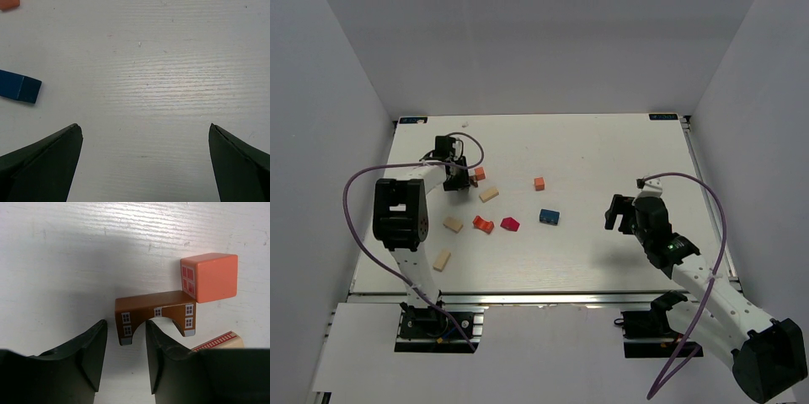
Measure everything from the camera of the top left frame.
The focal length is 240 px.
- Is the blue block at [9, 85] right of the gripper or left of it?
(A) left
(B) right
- (A) left
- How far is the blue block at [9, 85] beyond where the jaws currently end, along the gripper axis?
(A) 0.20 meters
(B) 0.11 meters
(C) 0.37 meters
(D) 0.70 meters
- (B) 0.11 meters
